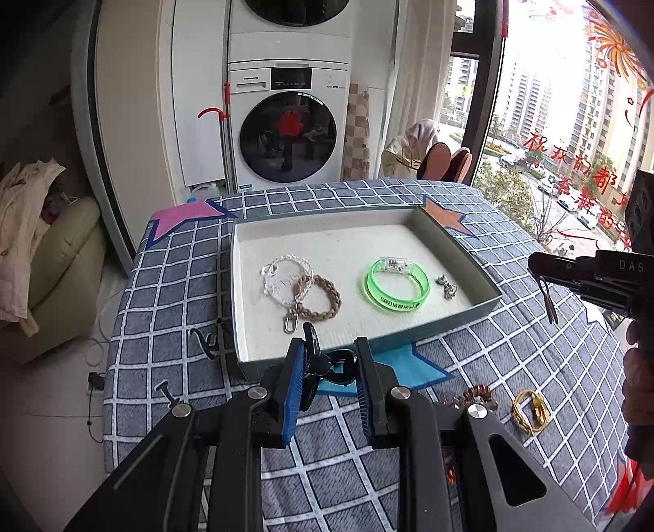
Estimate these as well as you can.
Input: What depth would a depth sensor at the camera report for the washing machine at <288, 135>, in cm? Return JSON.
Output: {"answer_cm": 109.5}
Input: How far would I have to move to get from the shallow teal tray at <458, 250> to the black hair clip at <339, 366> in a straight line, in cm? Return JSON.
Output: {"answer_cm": 27.9}
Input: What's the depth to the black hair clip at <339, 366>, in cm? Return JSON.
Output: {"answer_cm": 11.9}
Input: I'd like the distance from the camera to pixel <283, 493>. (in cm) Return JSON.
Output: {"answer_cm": 13.5}
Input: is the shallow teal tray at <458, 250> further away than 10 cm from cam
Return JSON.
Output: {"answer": true}
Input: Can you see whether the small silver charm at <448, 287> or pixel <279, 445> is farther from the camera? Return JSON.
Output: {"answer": "small silver charm at <448, 287>"}
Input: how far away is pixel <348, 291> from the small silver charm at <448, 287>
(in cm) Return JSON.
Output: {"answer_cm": 13.0}
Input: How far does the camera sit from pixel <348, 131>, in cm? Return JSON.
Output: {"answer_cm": 124.6}
